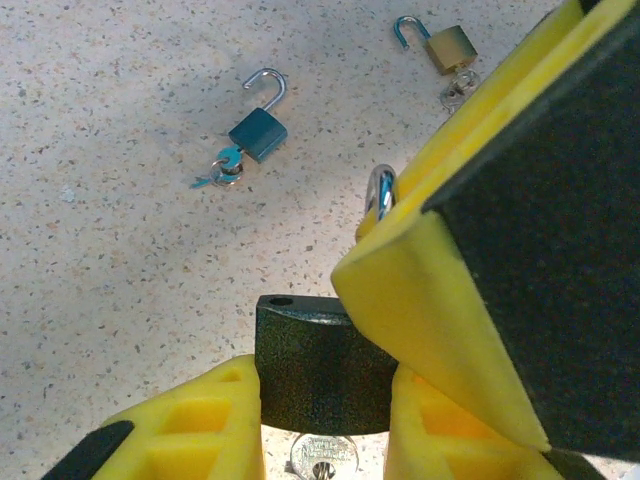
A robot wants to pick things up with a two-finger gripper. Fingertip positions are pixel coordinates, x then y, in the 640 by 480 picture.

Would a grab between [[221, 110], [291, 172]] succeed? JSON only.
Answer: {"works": true}

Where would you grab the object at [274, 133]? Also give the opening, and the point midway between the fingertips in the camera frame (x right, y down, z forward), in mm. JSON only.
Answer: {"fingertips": [[220, 120], [277, 173]], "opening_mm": 47, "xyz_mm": [-41, -54, 227]}

